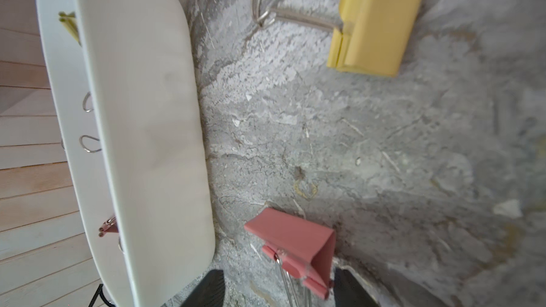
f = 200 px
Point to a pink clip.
293,246

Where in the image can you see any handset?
I can't spot any handset.

